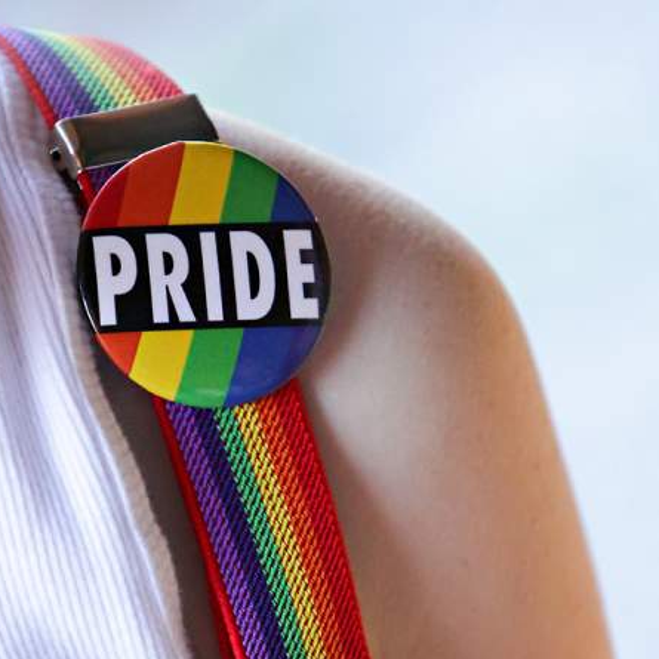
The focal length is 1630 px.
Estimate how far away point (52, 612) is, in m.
0.33
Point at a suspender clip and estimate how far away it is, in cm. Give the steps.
Pixel: (126, 134)
Endpoints: (49, 151), (206, 114)
Apparent size = √((206 - 49)² + (151 - 114)²) = 161 px
True size ≈ 3.4 cm
Distance = focal length · true size / apparent size = 1630 · 3.4 / 161 = 34.4 cm
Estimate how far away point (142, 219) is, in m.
0.34
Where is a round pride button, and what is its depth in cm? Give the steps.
Pixel: (202, 273)
Endpoints: (148, 154), (258, 397)
Apparent size = √((258 - 148)² + (397 - 154)²) = 267 px
True size ≈ 5.6 cm
Distance = focal length · true size / apparent size = 1630 · 5.6 / 267 = 34.2 cm
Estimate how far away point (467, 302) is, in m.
0.36
